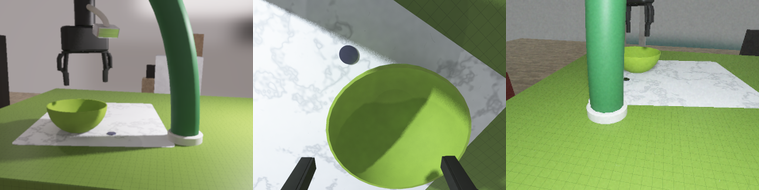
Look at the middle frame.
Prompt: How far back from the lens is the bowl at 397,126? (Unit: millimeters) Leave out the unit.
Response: 287

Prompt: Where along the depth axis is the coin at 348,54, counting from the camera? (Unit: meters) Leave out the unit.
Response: 0.250

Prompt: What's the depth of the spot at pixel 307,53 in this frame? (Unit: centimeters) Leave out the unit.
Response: 25.3

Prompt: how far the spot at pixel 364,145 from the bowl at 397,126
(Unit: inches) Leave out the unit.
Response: 2.3

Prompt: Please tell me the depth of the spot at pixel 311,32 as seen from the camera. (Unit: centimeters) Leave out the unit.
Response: 24.2

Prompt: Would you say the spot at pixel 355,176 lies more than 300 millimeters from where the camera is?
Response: No

